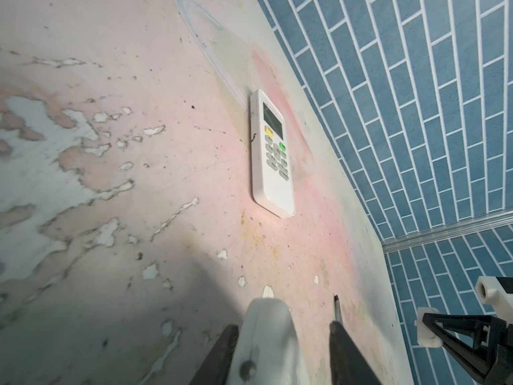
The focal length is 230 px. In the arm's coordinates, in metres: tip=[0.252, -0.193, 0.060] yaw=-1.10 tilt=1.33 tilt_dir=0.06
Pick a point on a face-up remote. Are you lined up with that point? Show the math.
Face-up remote: at (269, 147)
Going straight down, the gripper lands at: (193, 342)
Error right in the picture: about 0.032 m
Error up in the picture: about 0.155 m
Picture right, in the arm's axes = (cos(yaw), sin(yaw)) = (cos(-1.10), sin(-1.10)) = (0.454, -0.891)
Picture up, in the arm's axes = (-sin(yaw), cos(yaw)) = (0.891, 0.454)
Move = error right * picture right + error up * picture up = 0.032 * (0.454, -0.891) + 0.155 * (0.891, 0.454) = (0.153, 0.042) m
Goal = tip + move = (0.252, -0.193) + (0.153, 0.042) = (0.405, -0.151) m
Length of the move = sqrt(0.153^2 + 0.042^2) = 0.159 m
Lined up (within 0.02 m)? 0.159 >= 0.02, so no
